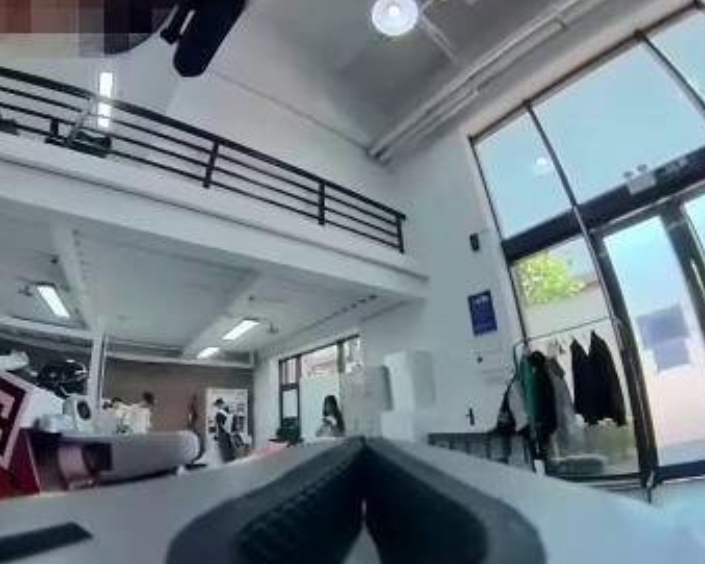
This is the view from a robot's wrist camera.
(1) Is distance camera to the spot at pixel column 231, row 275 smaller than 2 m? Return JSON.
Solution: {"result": false}
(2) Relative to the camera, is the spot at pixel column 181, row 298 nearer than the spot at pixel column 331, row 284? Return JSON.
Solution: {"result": false}
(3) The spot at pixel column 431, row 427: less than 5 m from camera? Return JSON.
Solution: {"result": true}
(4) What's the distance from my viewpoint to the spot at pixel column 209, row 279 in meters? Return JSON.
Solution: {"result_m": 3.46}
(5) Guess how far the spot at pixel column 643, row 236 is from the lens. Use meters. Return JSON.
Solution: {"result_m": 2.21}
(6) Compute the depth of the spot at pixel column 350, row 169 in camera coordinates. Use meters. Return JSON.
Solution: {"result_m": 4.20}
